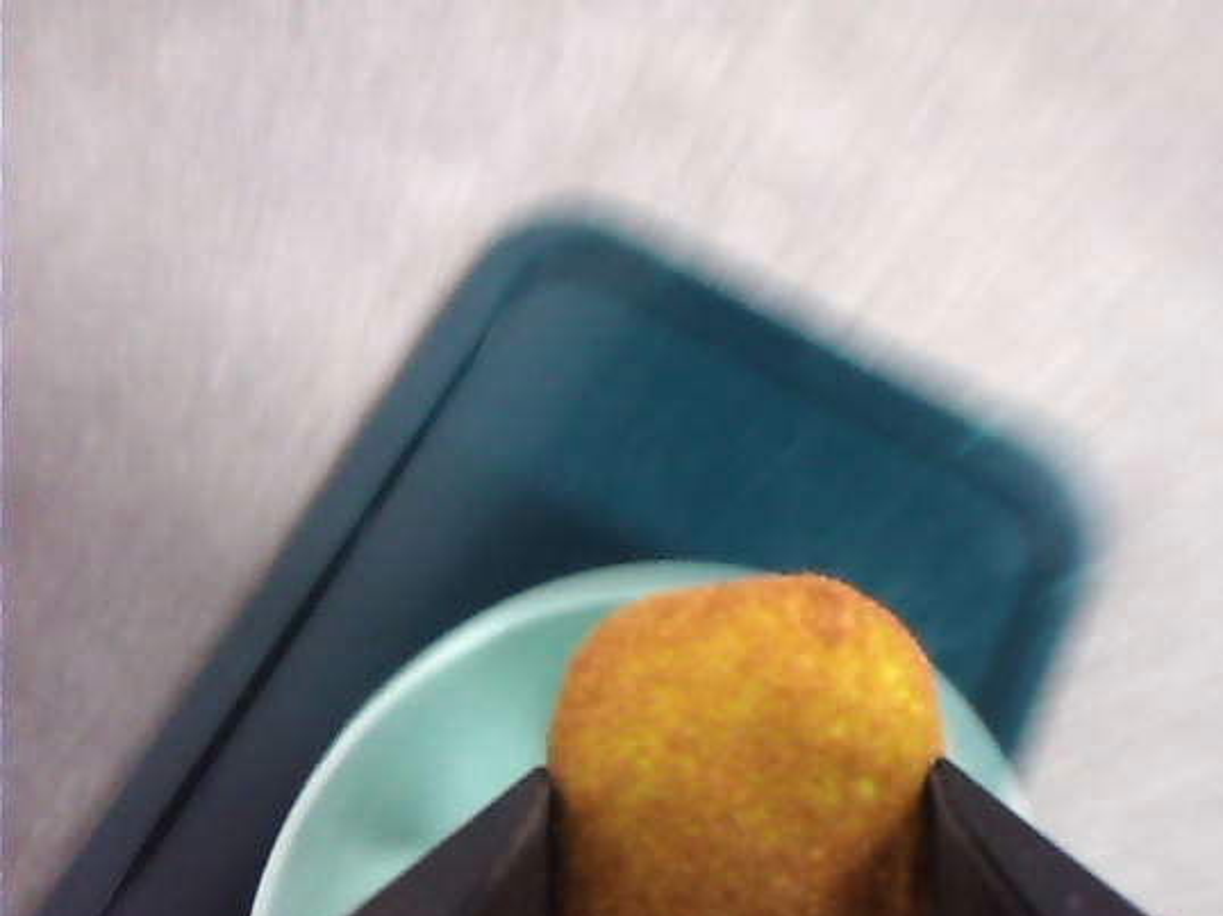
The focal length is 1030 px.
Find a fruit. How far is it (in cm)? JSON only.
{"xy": [744, 728], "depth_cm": 11.3}
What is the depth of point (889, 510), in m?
0.26
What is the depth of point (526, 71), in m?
0.28
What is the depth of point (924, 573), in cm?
25.1
